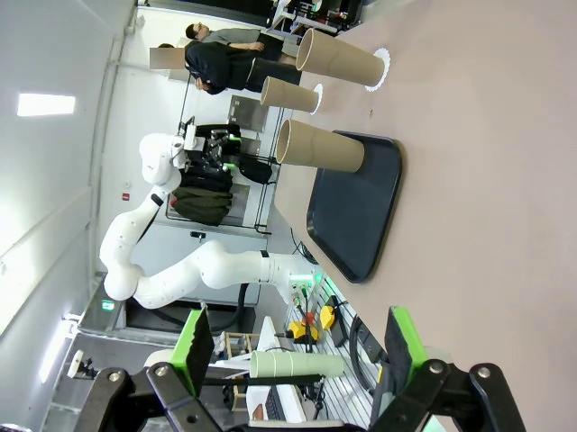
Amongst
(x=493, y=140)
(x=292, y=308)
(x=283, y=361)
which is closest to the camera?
(x=493, y=140)

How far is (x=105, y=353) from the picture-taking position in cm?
310.7

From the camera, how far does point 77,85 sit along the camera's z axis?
2.634 meters

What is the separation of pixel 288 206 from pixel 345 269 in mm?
468

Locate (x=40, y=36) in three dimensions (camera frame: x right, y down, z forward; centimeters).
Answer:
(-193.1, -147.7, 166.4)

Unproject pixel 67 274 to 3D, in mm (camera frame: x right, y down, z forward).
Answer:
(-2543, 551, 3114)

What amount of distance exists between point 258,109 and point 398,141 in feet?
13.022

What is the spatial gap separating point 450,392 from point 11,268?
8.966 feet

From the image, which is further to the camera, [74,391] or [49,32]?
[74,391]

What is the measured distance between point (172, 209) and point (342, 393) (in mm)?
3954

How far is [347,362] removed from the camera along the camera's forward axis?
843mm

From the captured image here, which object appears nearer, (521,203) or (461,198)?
(521,203)

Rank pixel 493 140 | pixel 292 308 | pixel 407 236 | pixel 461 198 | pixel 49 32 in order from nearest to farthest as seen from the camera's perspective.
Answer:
pixel 493 140 < pixel 461 198 < pixel 407 236 < pixel 292 308 < pixel 49 32

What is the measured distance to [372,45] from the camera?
0.621 metres

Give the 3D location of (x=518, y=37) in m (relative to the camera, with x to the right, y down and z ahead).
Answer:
(0.271, -0.225, 0.270)

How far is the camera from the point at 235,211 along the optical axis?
456.6 cm

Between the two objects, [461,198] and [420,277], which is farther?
[420,277]

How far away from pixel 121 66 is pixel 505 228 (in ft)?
14.790

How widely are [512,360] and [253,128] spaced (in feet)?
14.094

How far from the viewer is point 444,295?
37.4 cm

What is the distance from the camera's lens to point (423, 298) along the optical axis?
411 millimetres

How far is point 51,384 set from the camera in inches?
96.33

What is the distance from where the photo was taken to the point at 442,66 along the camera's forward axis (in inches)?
16.18
